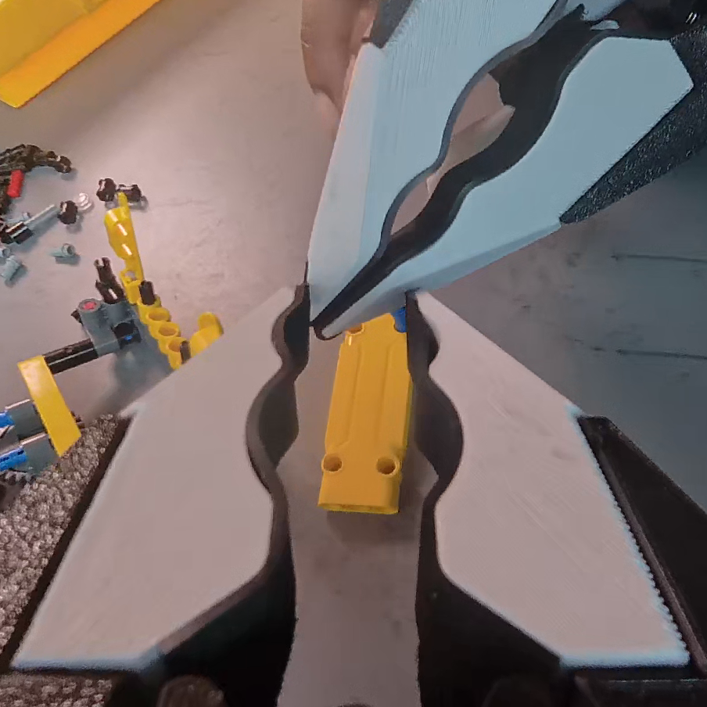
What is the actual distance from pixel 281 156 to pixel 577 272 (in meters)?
0.14

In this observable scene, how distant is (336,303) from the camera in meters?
0.15

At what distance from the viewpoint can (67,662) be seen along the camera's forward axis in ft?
0.21

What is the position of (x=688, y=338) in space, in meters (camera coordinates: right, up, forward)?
(0.102, 0.005, 0.188)

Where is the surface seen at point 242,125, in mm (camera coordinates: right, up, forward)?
(-51, 105, 291)

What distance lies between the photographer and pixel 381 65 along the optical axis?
12.8cm

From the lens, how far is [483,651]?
0.229ft

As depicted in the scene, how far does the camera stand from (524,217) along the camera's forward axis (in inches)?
5.70

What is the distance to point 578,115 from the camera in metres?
0.14

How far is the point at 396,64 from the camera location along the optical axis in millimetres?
128

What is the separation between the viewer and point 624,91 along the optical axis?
13.6 cm

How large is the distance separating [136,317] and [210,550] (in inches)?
6.75

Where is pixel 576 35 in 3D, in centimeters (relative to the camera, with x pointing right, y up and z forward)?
(5.0, 7.1, 13.9)

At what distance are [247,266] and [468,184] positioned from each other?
0.402ft

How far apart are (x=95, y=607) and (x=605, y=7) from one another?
6.18 inches

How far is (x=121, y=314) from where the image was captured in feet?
0.73
